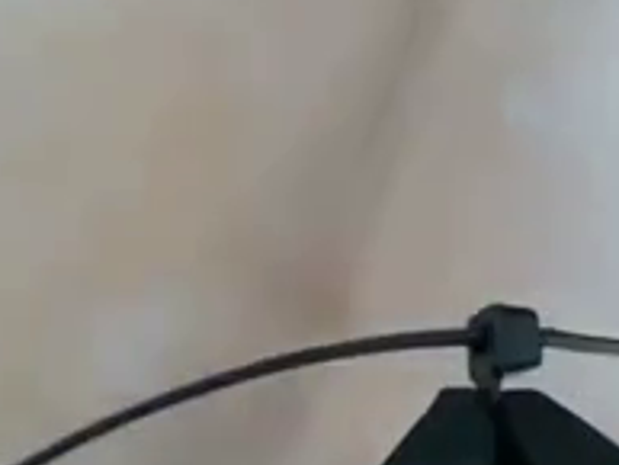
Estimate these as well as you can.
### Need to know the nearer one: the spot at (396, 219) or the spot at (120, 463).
The spot at (120, 463).

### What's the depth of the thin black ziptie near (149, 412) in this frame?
Around 11.3 cm.

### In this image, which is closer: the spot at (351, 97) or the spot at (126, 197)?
The spot at (126, 197).

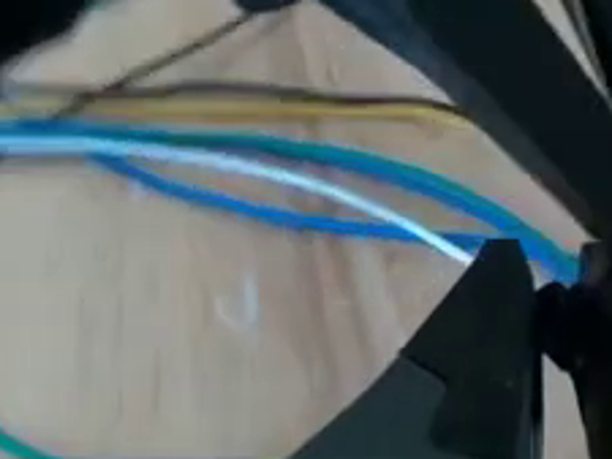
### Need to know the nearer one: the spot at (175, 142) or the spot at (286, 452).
The spot at (286, 452).

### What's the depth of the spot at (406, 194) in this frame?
Around 22.5 cm.

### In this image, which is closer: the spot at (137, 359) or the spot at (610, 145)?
The spot at (610, 145).

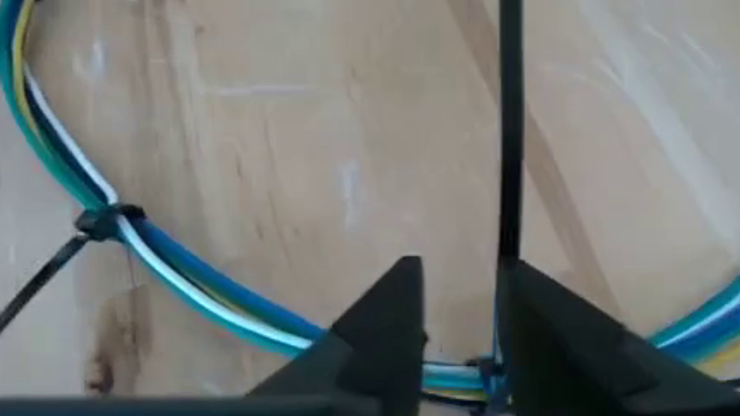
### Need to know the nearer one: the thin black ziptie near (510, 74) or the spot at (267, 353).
The spot at (267, 353).

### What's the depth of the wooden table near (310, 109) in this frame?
Around 17.9 cm.

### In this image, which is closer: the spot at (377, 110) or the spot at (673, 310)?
The spot at (673, 310).

